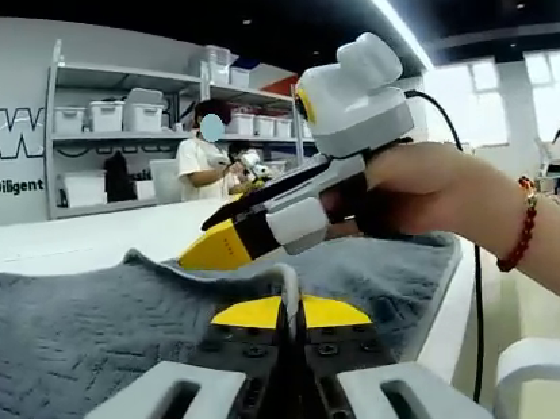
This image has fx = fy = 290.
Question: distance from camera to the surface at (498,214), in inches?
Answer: 6 in

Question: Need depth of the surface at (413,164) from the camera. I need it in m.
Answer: 0.17 m

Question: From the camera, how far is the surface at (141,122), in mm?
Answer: 2095 mm

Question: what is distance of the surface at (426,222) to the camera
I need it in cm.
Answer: 19 cm

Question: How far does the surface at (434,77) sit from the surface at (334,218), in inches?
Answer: 234 in

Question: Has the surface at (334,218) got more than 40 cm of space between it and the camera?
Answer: nope

